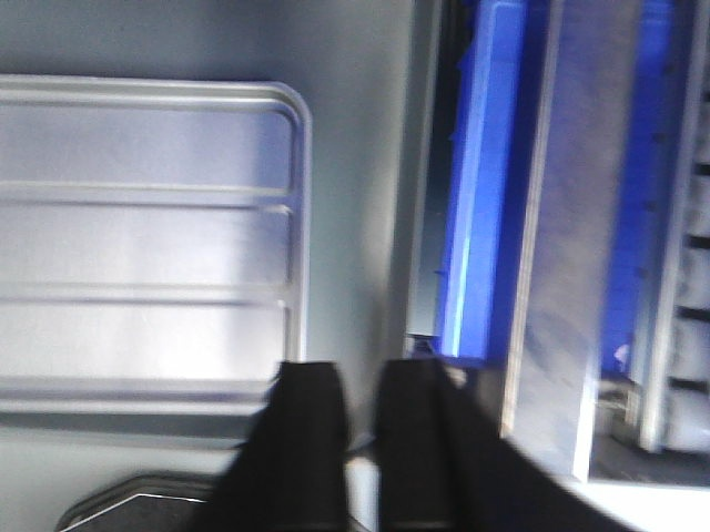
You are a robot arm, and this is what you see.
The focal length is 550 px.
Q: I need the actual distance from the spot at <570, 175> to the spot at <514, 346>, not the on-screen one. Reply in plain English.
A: As the crow flies, the spot at <570, 175> to the spot at <514, 346> is 71 millimeters.
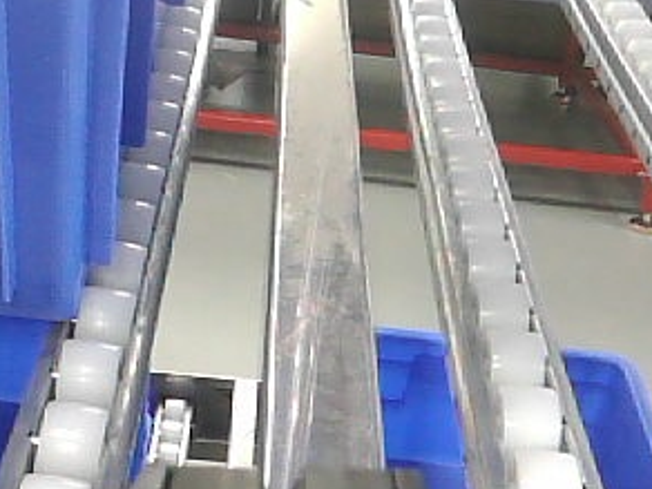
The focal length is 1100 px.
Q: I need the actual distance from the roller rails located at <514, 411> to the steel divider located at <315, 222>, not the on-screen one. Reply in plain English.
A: As the crow flies, the roller rails located at <514, 411> to the steel divider located at <315, 222> is 172 millimeters.
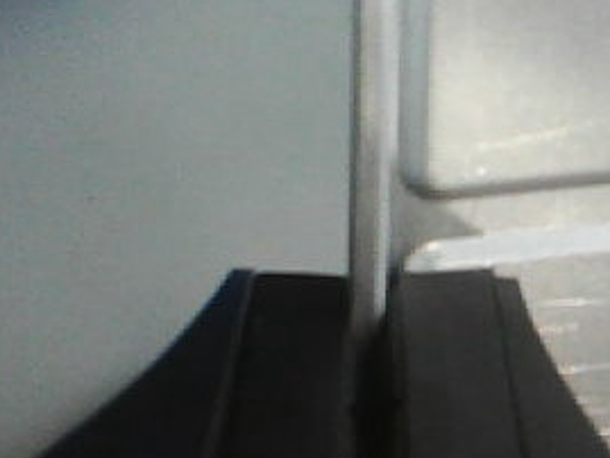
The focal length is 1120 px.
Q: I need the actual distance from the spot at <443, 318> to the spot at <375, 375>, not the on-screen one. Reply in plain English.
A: As the crow flies, the spot at <443, 318> to the spot at <375, 375> is 8 millimeters.
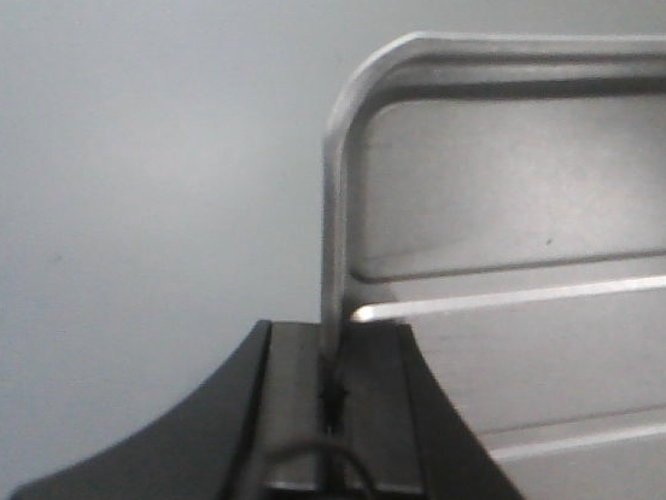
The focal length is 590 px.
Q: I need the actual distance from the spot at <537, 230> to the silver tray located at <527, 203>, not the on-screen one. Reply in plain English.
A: As the crow flies, the spot at <537, 230> to the silver tray located at <527, 203> is 8 millimeters.
